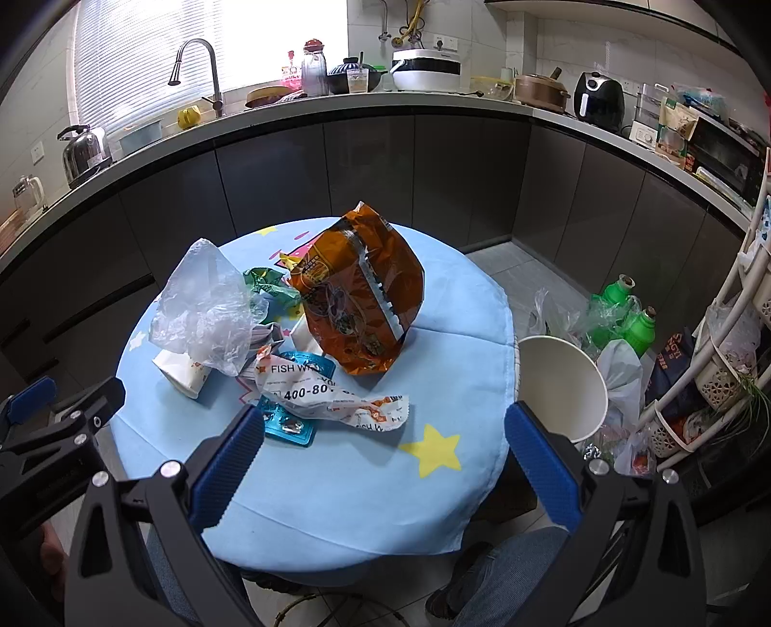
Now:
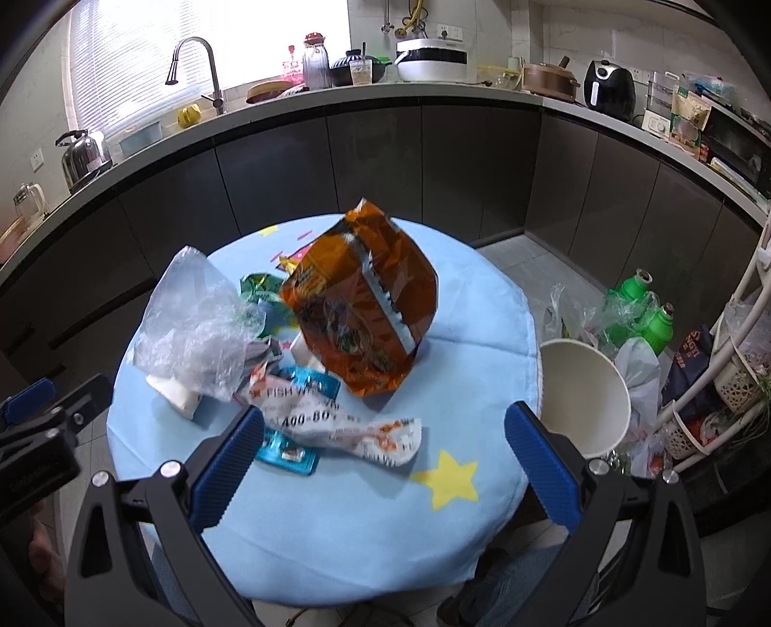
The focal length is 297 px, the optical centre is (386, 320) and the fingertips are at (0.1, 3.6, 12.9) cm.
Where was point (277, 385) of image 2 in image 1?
[280, 363]
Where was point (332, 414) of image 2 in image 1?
[329, 388]
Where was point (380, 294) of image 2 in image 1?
[374, 284]
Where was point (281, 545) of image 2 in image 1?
[280, 512]
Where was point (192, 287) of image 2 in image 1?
[206, 274]
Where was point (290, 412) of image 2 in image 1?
[292, 386]
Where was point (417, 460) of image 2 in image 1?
[405, 432]
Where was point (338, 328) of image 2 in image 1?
[337, 312]
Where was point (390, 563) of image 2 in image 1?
[381, 527]
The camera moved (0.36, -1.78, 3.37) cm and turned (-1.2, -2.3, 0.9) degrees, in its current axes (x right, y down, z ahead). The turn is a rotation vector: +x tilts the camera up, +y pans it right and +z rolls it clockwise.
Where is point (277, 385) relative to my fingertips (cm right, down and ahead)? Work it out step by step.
Same point in image 1: (280, 363)
Lens distortion: too large to triangulate
Depth by eye ≈ 22.0 cm
Right of the camera ≈ -8.7 cm
Down from the camera ≈ 5.1 cm
From the fingertips = (right, down, depth) - fingertips = (-8.7, 5.1, 22.0) - (0.1, 3.6, 12.9) = (-8.8, 1.5, 9.1) cm
Between the fingers? no
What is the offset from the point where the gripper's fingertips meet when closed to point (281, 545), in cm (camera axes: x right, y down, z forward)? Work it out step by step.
Same point in image 1: (280, 512)
Lens distortion: too large to triangulate
Depth by eye ≈ 17.1 cm
Right of the camera ≈ -8.2 cm
Down from the camera ≈ 17.5 cm
From the fingertips = (right, down, depth) - fingertips = (-8.2, 17.5, 17.1) - (0.1, 3.6, 12.9) = (-8.3, 13.9, 4.2) cm
Between the fingers? no
